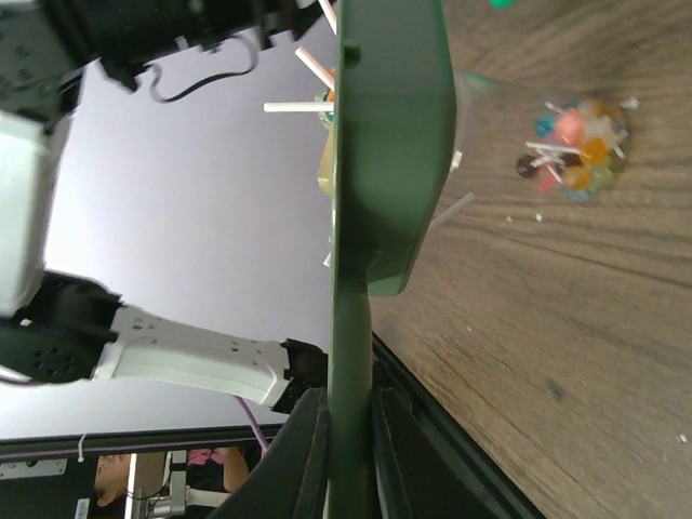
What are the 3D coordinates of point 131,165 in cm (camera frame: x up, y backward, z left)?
(15.7, -70.3, 35.7)

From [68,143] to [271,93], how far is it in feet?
1.112

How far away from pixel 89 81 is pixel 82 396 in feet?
1.796

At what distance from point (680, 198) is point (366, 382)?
0.214 m

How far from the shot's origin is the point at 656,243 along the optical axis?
219 millimetres

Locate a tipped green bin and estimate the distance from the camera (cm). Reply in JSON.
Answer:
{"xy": [389, 141], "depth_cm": 8.0}

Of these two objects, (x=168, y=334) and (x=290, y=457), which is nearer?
(x=290, y=457)

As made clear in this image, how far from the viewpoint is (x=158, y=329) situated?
1.455 ft

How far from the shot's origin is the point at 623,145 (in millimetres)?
239

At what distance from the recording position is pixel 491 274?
35.7cm

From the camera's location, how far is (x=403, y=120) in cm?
8.0

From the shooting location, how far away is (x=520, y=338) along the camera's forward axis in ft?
1.042

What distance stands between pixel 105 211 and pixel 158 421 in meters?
0.413

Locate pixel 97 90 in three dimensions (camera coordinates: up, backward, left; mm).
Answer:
(269, -664, 391)

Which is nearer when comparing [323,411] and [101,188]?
[323,411]

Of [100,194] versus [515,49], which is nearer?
[515,49]

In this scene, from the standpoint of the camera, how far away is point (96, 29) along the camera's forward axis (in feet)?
0.887

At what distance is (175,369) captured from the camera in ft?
1.457
